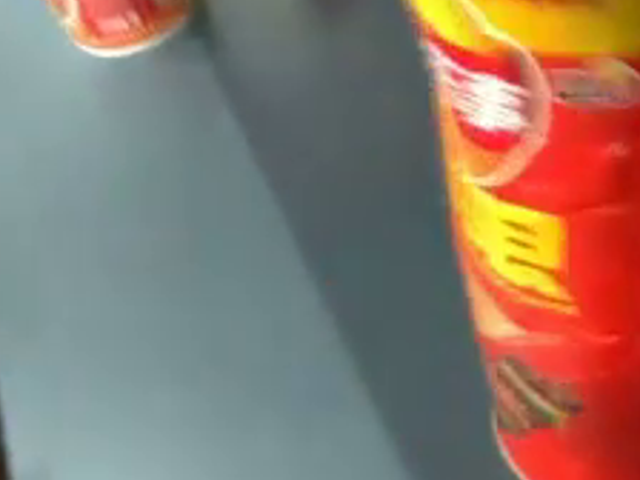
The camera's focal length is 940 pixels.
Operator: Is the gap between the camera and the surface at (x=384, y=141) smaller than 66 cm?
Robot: yes
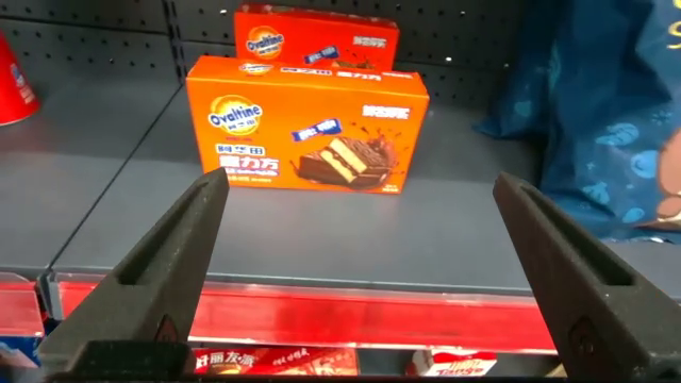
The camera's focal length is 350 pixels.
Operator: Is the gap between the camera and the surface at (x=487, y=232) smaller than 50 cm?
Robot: yes
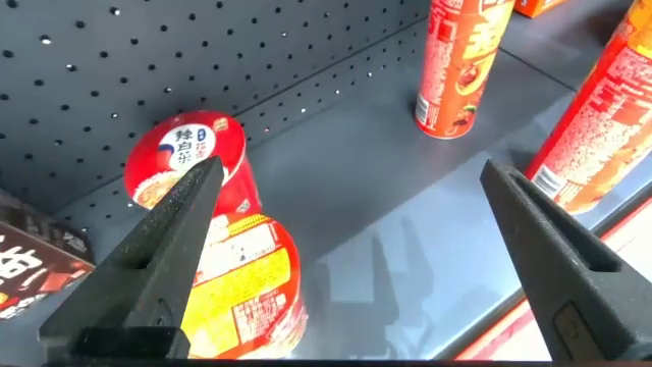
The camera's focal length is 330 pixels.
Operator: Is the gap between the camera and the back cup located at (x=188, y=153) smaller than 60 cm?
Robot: yes
